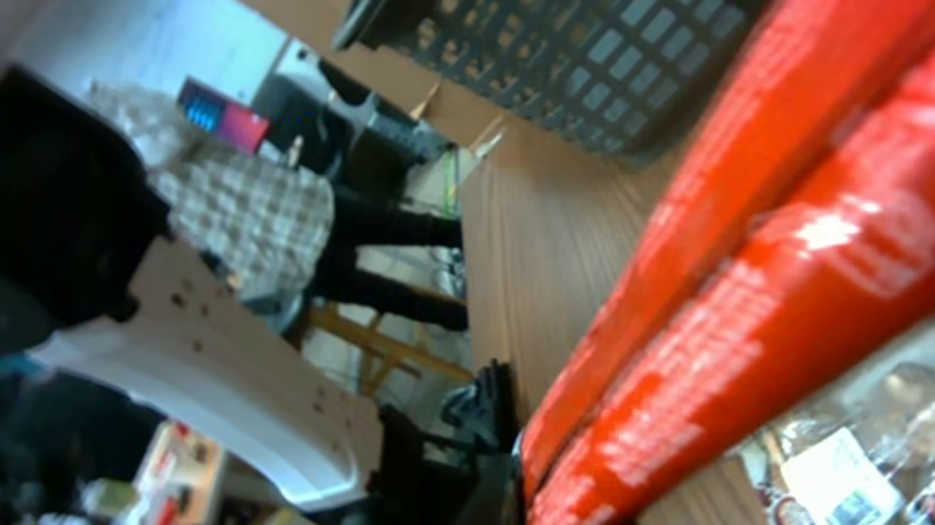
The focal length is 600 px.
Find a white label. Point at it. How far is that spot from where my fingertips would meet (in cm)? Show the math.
Where the fingertips would meet: pixel (553, 485), depth ≈ 9.5 cm
White label: pixel (847, 496), depth ≈ 26.9 cm
Ahead = object depth − fingertip depth = 26.9 − 9.5 = 17.4 cm
Right of the fingertips ≈ 13.3 cm
Down from the fingertips ≈ 7.0 cm
Total distance = √(ahead² + right² + down²) = √(17.4² + 13.3² + 7.0²) = 23.0 cm
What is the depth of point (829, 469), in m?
0.28
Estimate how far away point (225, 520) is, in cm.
142.5
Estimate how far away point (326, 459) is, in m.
0.35
